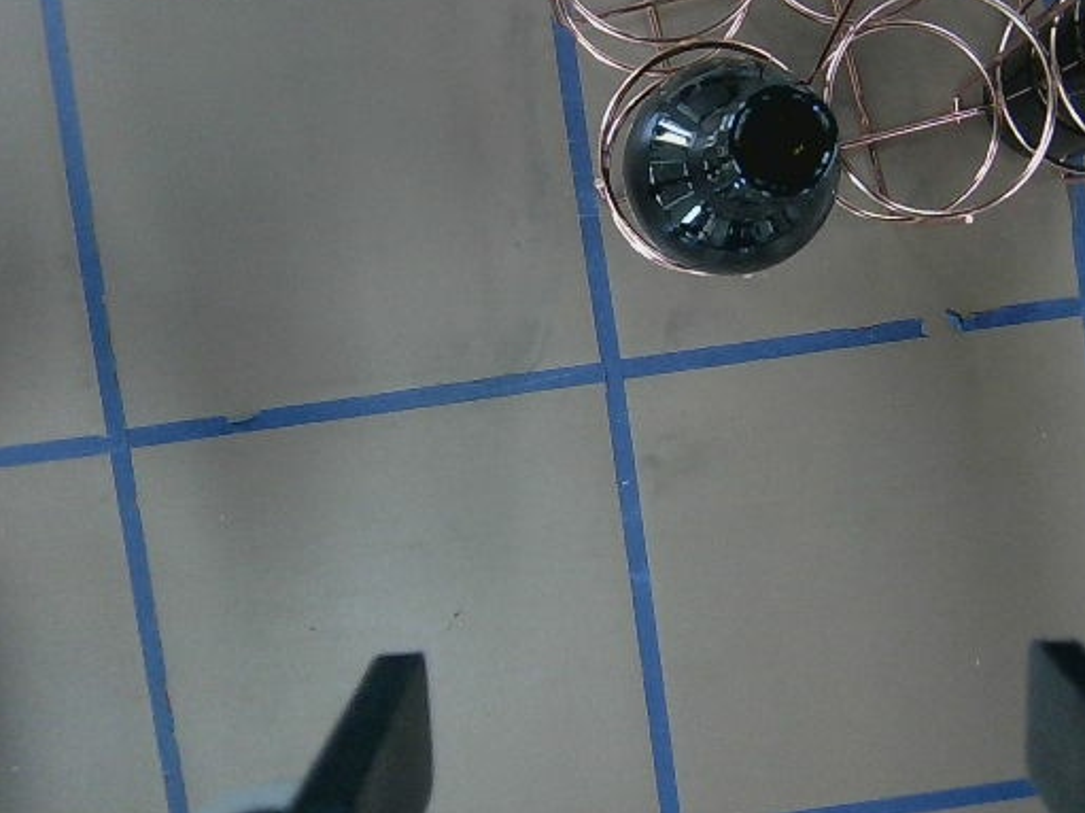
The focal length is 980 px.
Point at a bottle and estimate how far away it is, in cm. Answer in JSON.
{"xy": [731, 170], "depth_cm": 23.2}
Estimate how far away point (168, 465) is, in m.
0.484
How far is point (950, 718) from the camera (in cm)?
49.5
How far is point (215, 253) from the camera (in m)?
0.479
